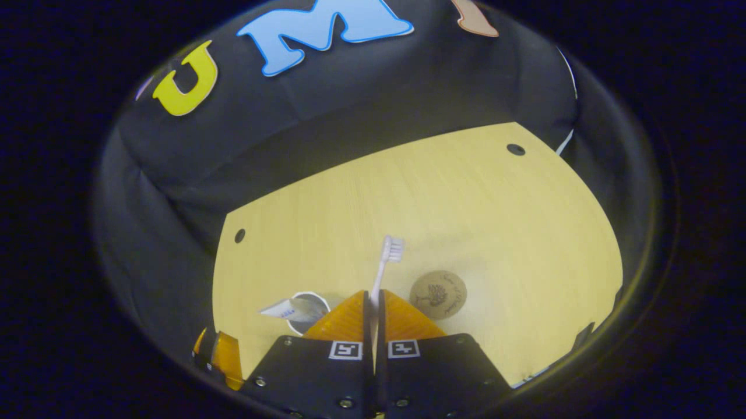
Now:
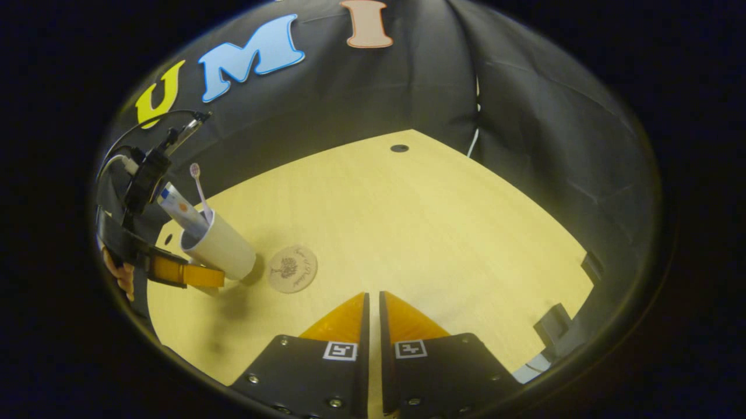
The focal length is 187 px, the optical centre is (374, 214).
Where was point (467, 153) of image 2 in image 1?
[558, 153]
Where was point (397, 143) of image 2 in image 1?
[511, 141]
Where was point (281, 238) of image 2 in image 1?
[421, 258]
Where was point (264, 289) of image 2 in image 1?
hidden
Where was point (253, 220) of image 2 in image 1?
[372, 230]
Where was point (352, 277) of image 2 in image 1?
[498, 302]
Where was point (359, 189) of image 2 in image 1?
[494, 202]
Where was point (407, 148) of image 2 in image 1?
[522, 150]
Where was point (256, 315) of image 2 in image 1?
hidden
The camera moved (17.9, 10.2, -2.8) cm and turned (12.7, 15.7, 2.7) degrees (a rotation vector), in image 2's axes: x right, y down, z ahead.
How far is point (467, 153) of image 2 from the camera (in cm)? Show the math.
In image 1: (558, 153)
Lens distortion: too large to triangulate
Depth: about 67.6 cm
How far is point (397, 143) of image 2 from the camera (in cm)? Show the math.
In image 1: (511, 141)
Lens distortion: too large to triangulate
Depth: about 55.4 cm
